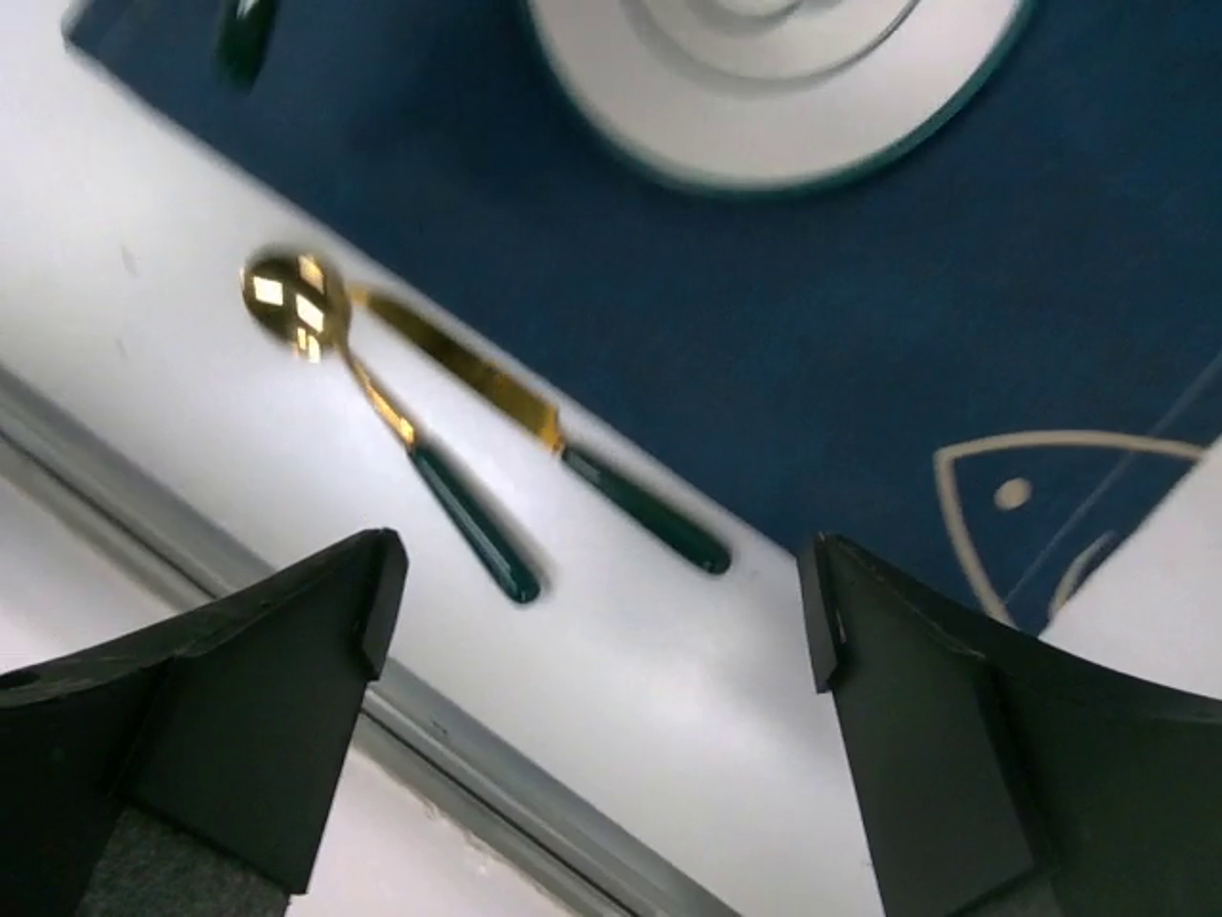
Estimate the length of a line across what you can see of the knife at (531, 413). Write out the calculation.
Physical size: about 18.6 cm
Edge pixels: (374, 291), (728, 566)
Size in pixels = sqrt((728 - 374)^2 + (566 - 291)^2) = 448 px
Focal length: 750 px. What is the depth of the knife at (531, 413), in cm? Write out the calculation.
Depth = focal length * physical size / size in pixels = 750 * 18.6 / 448 = 31.1 cm
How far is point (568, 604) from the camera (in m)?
0.326
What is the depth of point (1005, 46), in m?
0.249
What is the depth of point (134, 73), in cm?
30.9
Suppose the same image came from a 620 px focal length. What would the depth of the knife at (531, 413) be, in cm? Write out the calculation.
Depth = focal length * physical size / size in pixels = 620 * 18.6 / 448 = 25.7 cm
